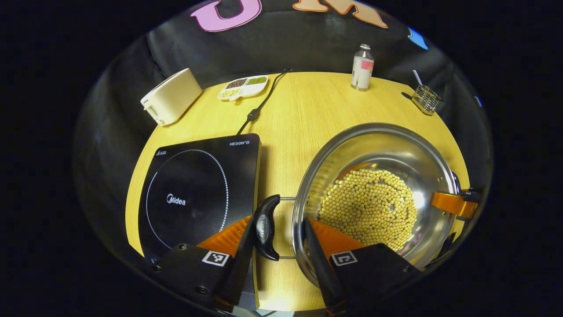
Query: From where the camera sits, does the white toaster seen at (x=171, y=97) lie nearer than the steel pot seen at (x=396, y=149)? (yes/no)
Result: No
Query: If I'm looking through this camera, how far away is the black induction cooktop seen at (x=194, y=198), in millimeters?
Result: 157
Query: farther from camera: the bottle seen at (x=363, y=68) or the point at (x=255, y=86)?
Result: point at (x=255, y=86)
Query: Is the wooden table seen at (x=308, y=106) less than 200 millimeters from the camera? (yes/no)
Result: No
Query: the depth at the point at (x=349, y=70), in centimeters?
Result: 37.4
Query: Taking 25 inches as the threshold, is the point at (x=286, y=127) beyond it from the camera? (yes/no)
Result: No
